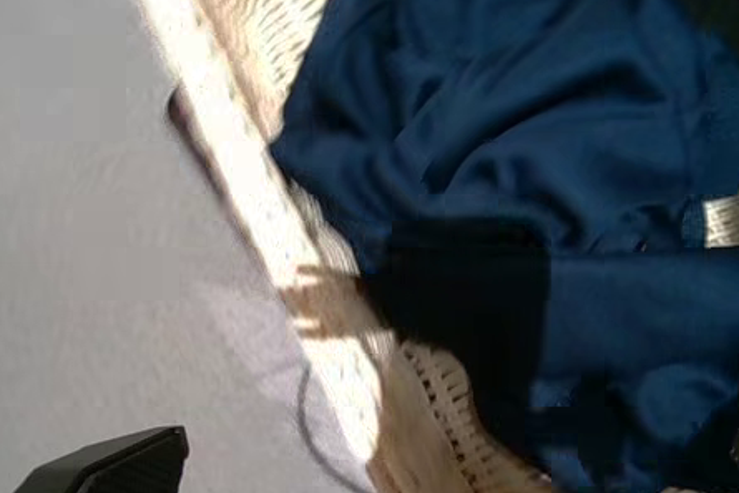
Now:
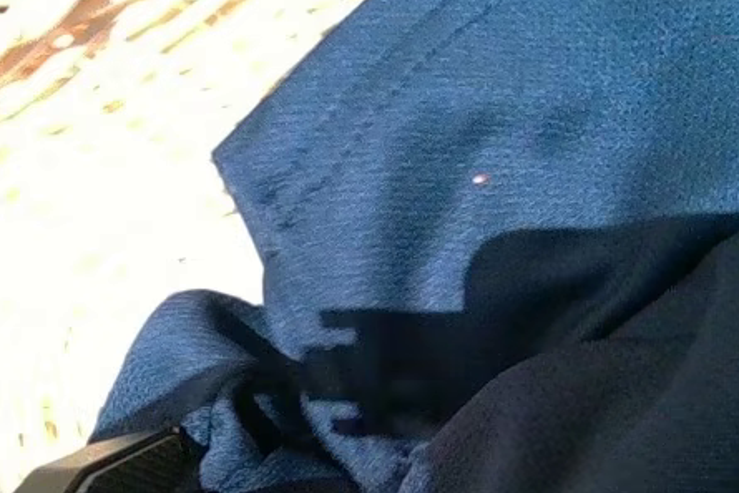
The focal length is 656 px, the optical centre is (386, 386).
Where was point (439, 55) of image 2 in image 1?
out of view
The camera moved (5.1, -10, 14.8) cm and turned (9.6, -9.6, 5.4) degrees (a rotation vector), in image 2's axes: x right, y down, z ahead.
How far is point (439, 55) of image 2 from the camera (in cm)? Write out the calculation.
Match in image 1: out of view, so can't triangulate
Depth by eye ~ 10.1 cm
